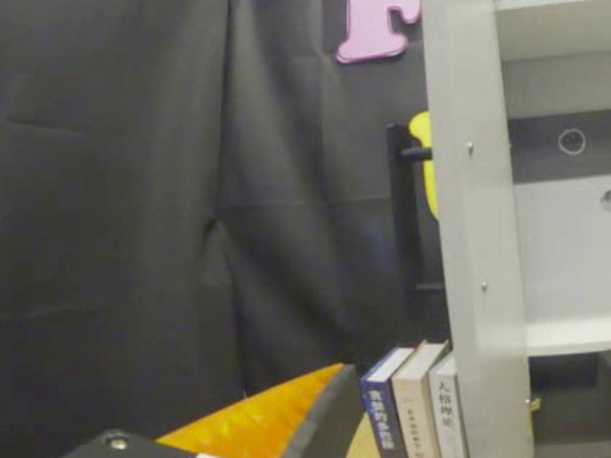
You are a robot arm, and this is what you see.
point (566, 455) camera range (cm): 46.2
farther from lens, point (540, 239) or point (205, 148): point (205, 148)
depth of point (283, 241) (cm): 112.9
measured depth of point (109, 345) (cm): 91.2
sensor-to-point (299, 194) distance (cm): 110.5
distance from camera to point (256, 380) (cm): 121.7
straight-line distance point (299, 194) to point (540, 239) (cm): 57.8
